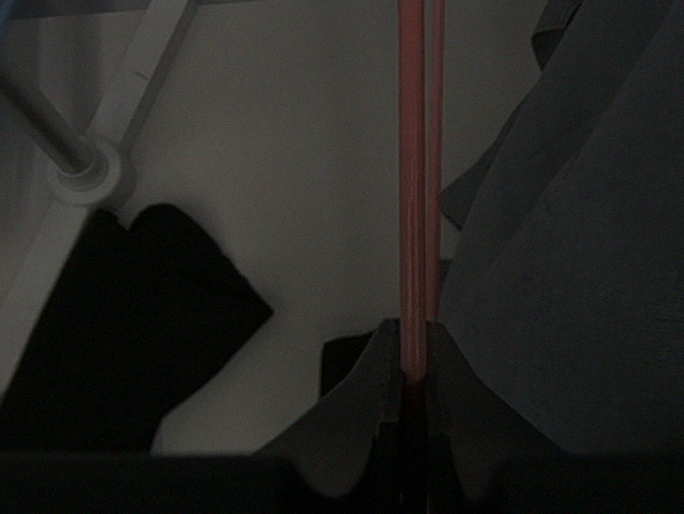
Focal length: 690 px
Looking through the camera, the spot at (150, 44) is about fifty-seven centimetres away.
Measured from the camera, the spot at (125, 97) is fifty-six centimetres away.
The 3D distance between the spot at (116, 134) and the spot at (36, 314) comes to fifteen centimetres.
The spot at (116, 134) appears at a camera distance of fifty-five centimetres.
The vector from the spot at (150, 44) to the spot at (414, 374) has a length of fifty-three centimetres.
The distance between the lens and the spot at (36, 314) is fifty-one centimetres.
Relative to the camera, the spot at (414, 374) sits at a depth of eleven centimetres.
